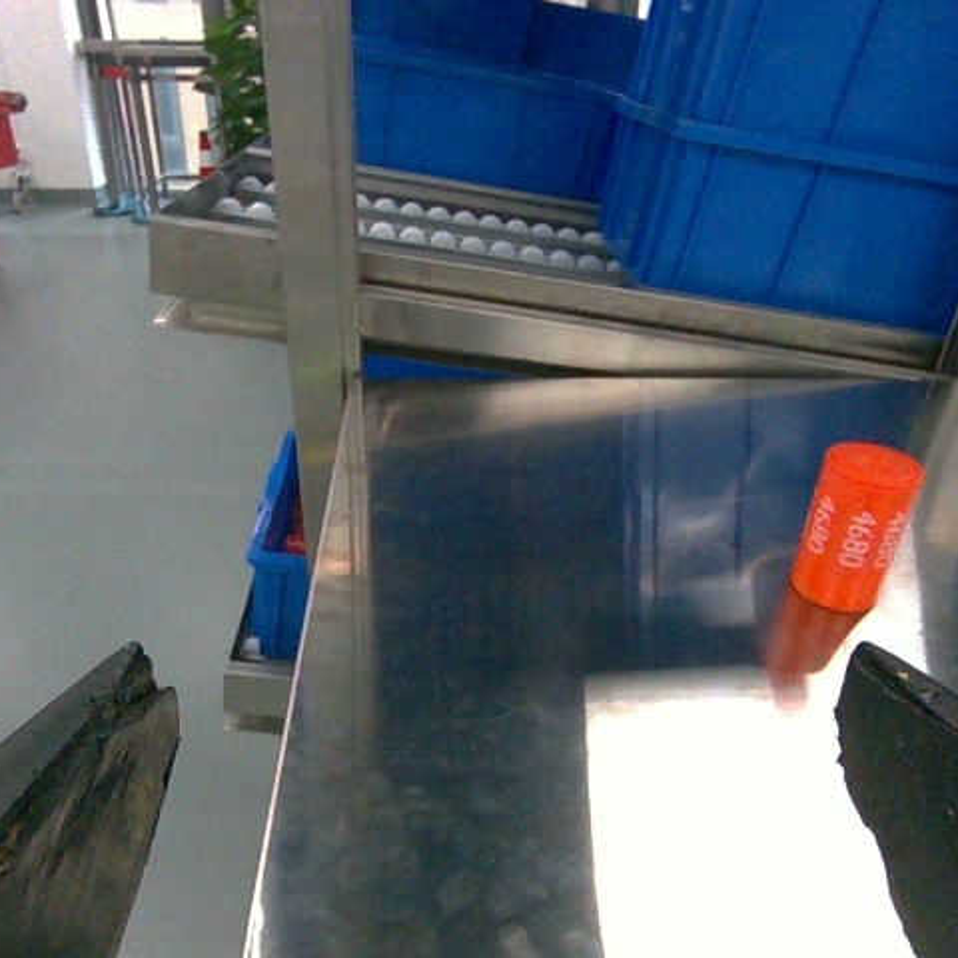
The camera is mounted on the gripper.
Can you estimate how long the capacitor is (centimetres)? That's around 9.5 cm.
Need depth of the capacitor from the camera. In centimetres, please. About 41.8 cm from the camera.
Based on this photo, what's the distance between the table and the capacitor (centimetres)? Best guess: 21.7 cm.
